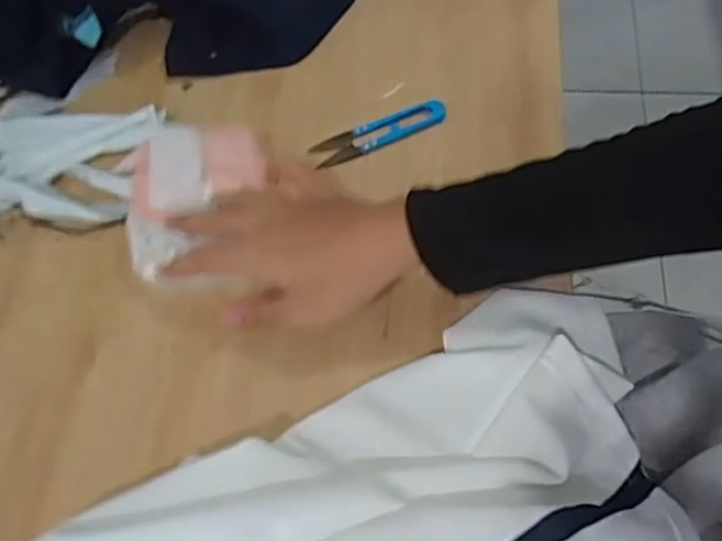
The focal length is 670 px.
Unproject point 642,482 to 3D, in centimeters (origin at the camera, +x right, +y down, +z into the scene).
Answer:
(17.6, 13.2, 41.2)

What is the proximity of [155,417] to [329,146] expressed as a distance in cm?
25.9

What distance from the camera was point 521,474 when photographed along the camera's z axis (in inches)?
15.27

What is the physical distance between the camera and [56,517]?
0.455 metres

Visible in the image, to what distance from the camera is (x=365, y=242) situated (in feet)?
1.382

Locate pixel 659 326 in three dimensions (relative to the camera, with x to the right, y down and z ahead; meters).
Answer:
(0.231, 0.043, 0.510)

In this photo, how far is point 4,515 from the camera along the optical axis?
46.2 centimetres

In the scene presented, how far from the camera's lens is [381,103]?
0.594 metres

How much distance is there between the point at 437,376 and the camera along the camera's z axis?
0.442 meters

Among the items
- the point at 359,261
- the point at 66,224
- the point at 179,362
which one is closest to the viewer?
the point at 359,261

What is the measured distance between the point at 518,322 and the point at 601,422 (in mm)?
85

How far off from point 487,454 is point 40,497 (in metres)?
0.303

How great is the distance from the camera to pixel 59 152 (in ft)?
1.974

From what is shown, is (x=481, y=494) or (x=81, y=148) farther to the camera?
(x=81, y=148)

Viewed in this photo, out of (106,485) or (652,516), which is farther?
(106,485)

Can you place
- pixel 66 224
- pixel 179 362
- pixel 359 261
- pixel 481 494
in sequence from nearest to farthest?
pixel 481 494, pixel 359 261, pixel 179 362, pixel 66 224

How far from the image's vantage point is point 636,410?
0.454m

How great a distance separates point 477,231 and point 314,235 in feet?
0.343

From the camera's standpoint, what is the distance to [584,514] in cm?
35.8

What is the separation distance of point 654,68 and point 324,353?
1.657m

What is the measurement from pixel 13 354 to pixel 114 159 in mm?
184

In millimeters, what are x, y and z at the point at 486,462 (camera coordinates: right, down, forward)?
(73, 112, 390)

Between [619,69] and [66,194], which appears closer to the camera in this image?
[66,194]
